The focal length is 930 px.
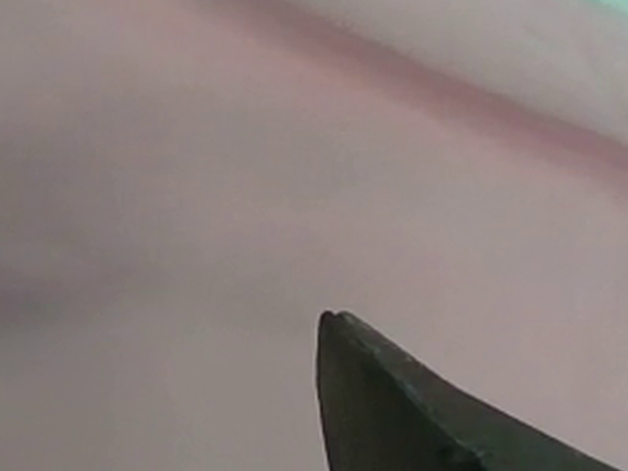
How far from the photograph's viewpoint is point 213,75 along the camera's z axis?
218 mm

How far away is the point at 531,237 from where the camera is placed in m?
0.266

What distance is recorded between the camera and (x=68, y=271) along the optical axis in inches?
8.19

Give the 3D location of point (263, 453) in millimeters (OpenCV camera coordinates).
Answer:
(-13, 54, 237)

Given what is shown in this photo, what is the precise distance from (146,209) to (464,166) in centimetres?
8.7

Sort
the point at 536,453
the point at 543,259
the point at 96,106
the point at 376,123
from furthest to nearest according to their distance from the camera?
the point at 543,259
the point at 376,123
the point at 96,106
the point at 536,453

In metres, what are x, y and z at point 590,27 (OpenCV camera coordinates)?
(0.074, -0.057, 0.267)

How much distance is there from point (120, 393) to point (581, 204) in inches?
5.43

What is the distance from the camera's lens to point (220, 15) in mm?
217

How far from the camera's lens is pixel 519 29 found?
25.6cm

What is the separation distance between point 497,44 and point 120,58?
4.05 inches

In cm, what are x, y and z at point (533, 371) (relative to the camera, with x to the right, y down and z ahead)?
(5.9, 3.7, 27.2)

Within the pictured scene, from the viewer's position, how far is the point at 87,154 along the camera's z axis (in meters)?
0.206

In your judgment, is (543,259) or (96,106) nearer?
(96,106)

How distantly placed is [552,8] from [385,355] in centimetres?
16.4

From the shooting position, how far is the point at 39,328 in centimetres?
20.7

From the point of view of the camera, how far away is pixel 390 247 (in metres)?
0.246

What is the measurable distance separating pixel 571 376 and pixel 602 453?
1.04 inches

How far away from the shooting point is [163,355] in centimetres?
22.1

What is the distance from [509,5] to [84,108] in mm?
118

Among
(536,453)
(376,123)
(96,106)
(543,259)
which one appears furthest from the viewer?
(543,259)

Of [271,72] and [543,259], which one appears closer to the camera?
[271,72]
